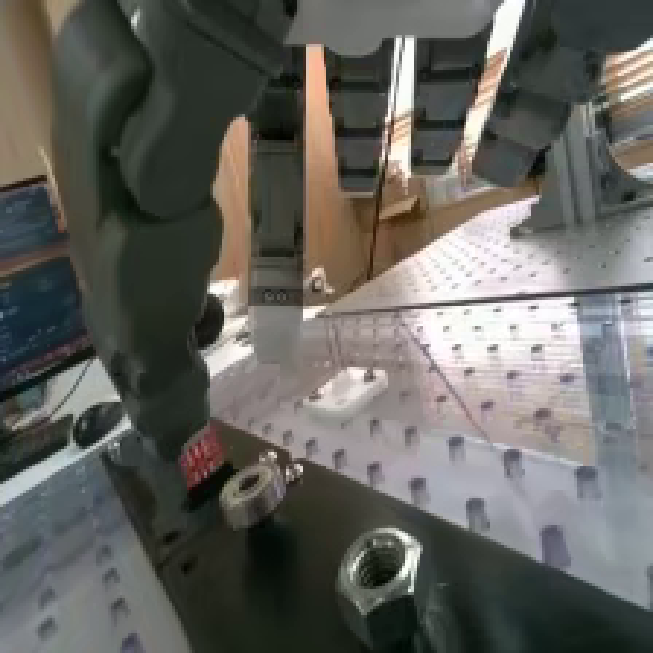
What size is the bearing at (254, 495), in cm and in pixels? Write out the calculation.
Real size ≈ 1.9 cm
Endpoints: (242, 472), (265, 517)
Apparent size = √((265 - 242)² + (517 - 472)²) = 51 px
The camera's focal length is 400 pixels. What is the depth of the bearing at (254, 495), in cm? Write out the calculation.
Depth = focal length × real size / apparent size = 400 × 1.9 / 51 = 14.9 cm
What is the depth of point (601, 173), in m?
0.383
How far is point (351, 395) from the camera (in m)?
0.228
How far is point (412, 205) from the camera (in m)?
2.924
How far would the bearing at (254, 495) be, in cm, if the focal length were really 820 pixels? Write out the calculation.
Depth = focal length × real size / apparent size = 820 × 1.9 / 51 = 30.5 cm
